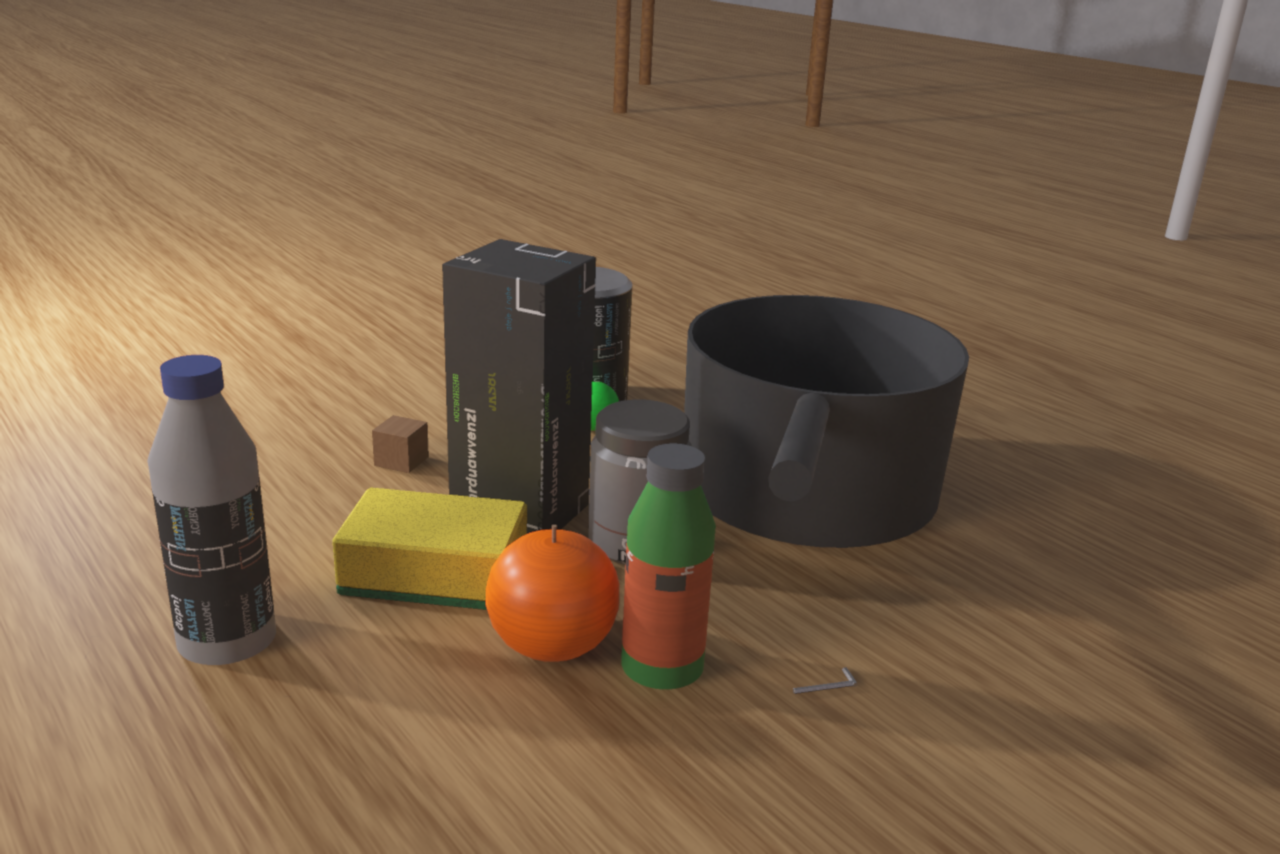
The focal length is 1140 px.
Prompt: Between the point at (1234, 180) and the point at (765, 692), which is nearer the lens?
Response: the point at (765, 692)

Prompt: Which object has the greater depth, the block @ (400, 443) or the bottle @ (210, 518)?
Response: the block

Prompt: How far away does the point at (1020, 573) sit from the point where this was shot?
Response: 76.1 cm

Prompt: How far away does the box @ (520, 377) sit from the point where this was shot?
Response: 71.8 cm

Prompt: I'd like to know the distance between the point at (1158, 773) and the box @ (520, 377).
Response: 42.3 cm

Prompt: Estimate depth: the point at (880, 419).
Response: 73.9 cm

